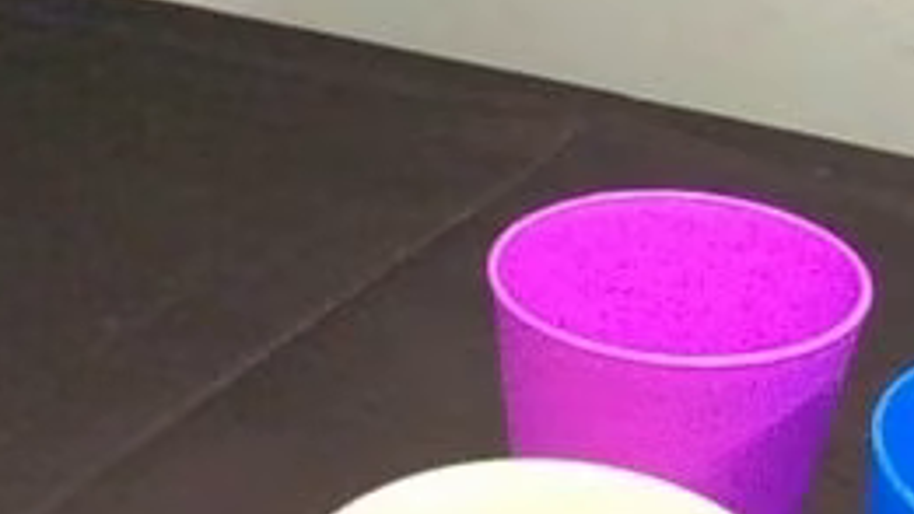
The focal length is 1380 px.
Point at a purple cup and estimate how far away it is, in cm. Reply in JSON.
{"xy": [663, 393], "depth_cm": 21.0}
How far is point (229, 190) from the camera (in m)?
0.463
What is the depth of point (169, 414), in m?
0.347
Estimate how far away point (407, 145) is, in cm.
49.6
